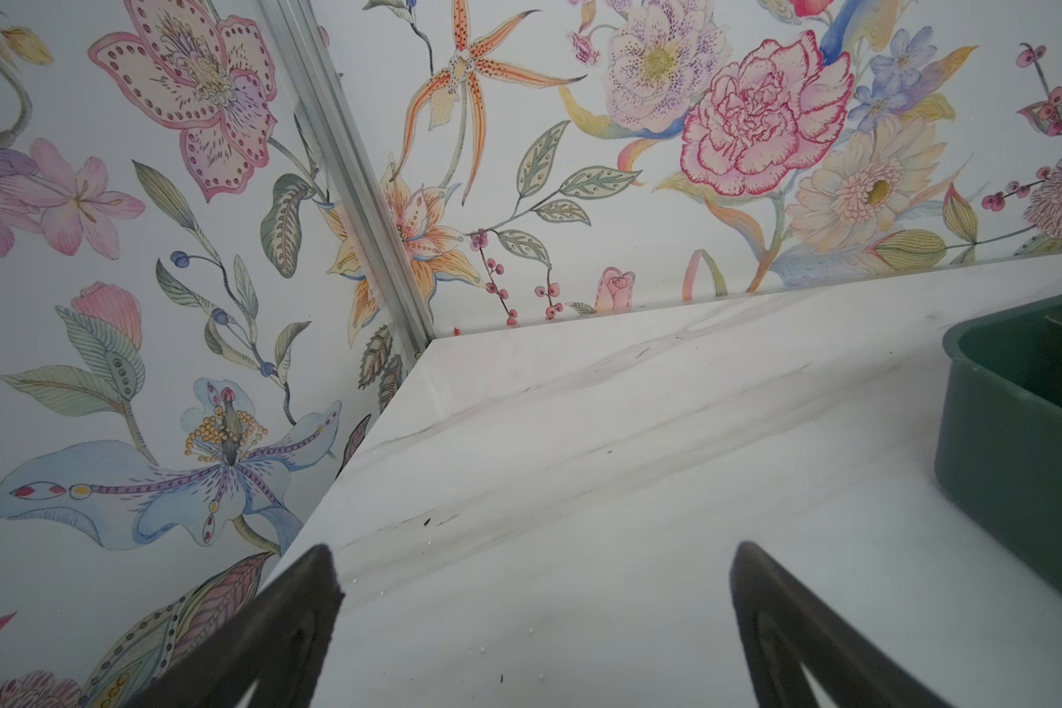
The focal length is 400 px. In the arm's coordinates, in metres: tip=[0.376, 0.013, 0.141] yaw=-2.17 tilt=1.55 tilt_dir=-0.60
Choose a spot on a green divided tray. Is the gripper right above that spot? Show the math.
Green divided tray: pixel (992, 444)
Going straight down, the gripper lands: below the picture
Offset right in the picture ≈ 0.195 m
Offset up in the picture ≈ 0.076 m
Picture right, in the arm's axes = (cos(yaw), sin(yaw)) = (cos(-2.17), sin(-2.17)) = (-0.564, -0.826)
Picture up, in the arm's axes = (-sin(yaw), cos(yaw)) = (0.826, -0.564)
Move = offset right * picture right + offset up * picture up = 0.195 * (-0.564, -0.826) + 0.076 * (0.826, -0.564) = (-0.047, -0.204) m
Goal = tip + move = (0.376, 0.013) + (-0.047, -0.204) = (0.329, -0.191) m
Length of the move = sqrt((-0.047)^2 + (-0.204)^2) = 0.209 m
Lined up (within 0.02 m)? 0.209 >= 0.02, so no
